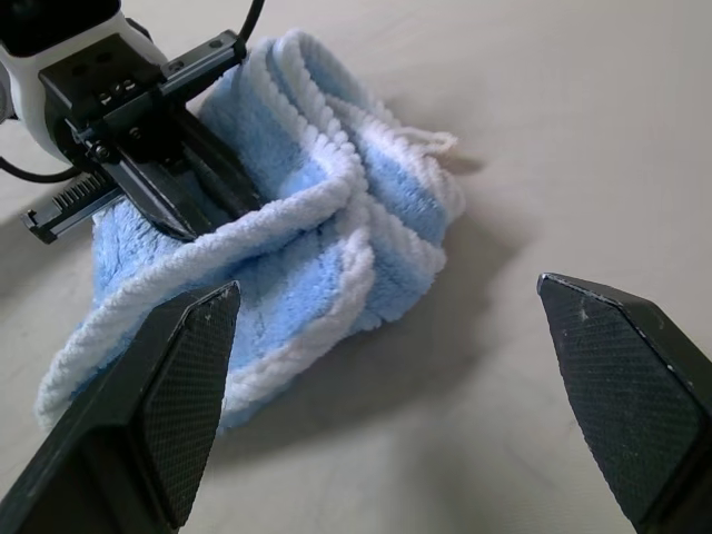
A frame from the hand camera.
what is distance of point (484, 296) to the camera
about 14.3 centimetres
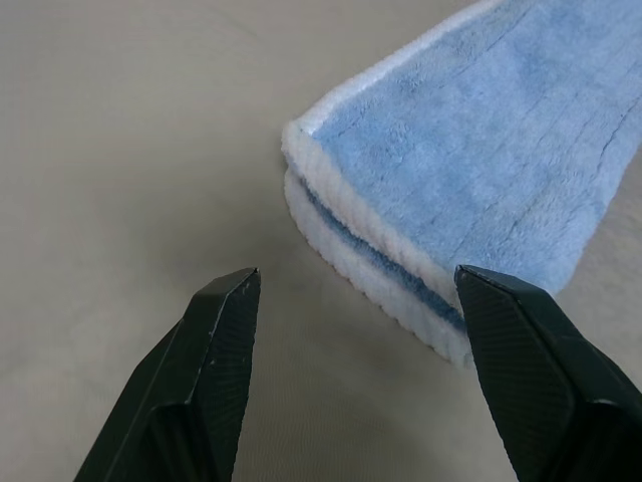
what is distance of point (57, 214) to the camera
about 13.1 centimetres
